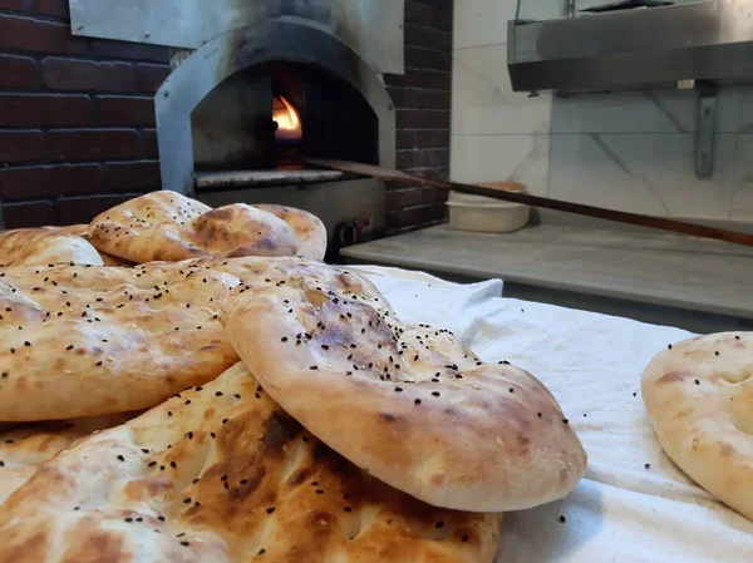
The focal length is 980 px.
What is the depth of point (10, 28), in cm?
196.0
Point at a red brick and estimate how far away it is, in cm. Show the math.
Position in the image: (92, 144)
Edge pixels: (47, 146), (138, 143)
Apparent size = sqrt((138 - 47)**2 + (146 - 143)**2) = 91 px
Actual size ~ 19.6 cm
Distance from the camera = focal length * actual size / apparent size = 980 * 19.6 / 91 = 211.1 cm
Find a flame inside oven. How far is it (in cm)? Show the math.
Position in the image: (286, 121)
Edge pixels: (277, 97), (293, 142)
Apparent size = sqrt((293 - 277)**2 + (142 - 97)**2) = 48 px
Actual size ~ 13.8 cm
Distance from the camera = focal length * actual size / apparent size = 980 * 13.8 / 48 = 281.8 cm
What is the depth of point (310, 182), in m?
2.500
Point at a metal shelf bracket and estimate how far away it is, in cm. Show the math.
Position in the image: (705, 129)
Edge pixels: (703, 178), (707, 83)
Apparent size = sqrt((707 - 703)**2 + (178 - 83)**2) = 95 px
Actual size ~ 24.9 cm
Distance from the camera = focal length * actual size / apparent size = 980 * 24.9 / 95 = 256.9 cm
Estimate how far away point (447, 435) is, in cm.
122.5
